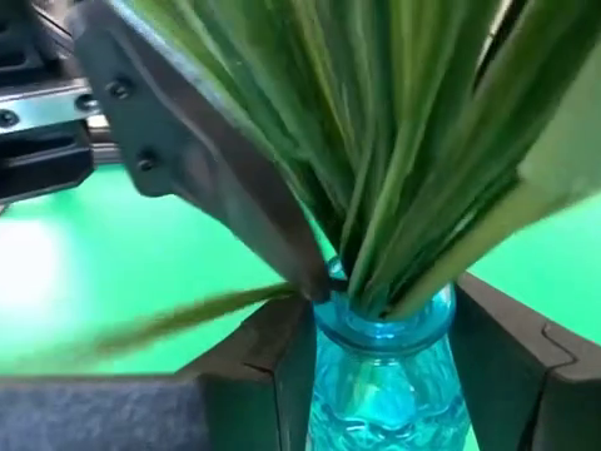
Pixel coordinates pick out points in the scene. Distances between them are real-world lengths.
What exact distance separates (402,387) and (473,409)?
16 millimetres

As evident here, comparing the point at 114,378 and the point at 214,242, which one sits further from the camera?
the point at 214,242

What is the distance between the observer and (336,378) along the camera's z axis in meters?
0.09

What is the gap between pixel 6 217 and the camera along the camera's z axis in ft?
1.64

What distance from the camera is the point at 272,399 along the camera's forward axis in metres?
0.06

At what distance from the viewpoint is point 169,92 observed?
10.6 centimetres

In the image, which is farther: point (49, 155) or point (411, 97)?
point (49, 155)

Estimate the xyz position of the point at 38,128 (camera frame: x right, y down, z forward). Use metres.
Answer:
(-0.081, -0.030, 0.131)

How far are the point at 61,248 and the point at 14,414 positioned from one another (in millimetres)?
463

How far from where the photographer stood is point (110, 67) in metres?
0.10

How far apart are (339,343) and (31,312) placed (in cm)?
37.9

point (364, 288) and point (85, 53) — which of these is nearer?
point (364, 288)

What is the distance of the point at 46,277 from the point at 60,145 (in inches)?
12.93

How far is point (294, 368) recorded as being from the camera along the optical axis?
7.3 cm

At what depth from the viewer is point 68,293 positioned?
39.0 cm

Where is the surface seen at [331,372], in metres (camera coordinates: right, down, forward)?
(0.007, 0.035, 0.095)

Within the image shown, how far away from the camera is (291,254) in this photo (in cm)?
9.5
